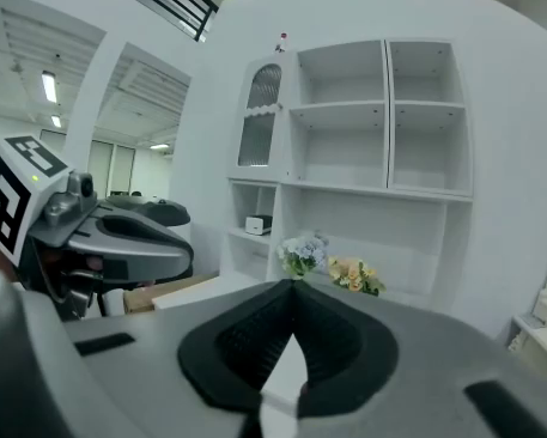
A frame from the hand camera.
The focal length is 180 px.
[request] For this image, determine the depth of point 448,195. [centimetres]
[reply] 41 cm
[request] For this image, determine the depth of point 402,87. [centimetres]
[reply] 60 cm
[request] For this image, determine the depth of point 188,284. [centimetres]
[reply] 91 cm
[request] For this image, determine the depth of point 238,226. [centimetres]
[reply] 96 cm
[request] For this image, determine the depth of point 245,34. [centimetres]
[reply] 113 cm
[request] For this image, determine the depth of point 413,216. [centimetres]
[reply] 66 cm
